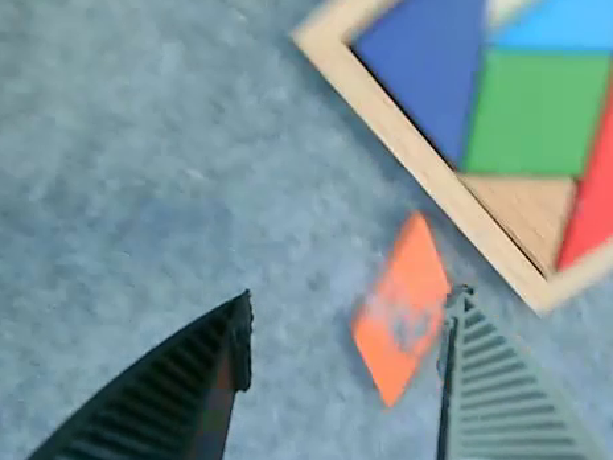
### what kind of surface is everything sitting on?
a mottled blue-grey surface

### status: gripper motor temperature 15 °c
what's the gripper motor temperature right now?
the gripper motor temperature is 15 °c.

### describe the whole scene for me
a gripper with two ribbed fingers is reaching over a mottled blue-grey surface, with a loose orange piece near its right finger. at the upper right is a wooden tray with blue, green and red pieces in it, and part of its wooden base is showing.

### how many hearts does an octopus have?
an octopus has three hearts.

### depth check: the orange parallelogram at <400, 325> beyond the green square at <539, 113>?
yep

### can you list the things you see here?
there's a wooden tray holding colourful flat pieces, a loose orange piece, and two ribbed gripper fingers.

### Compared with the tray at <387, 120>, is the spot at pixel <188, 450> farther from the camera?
nope

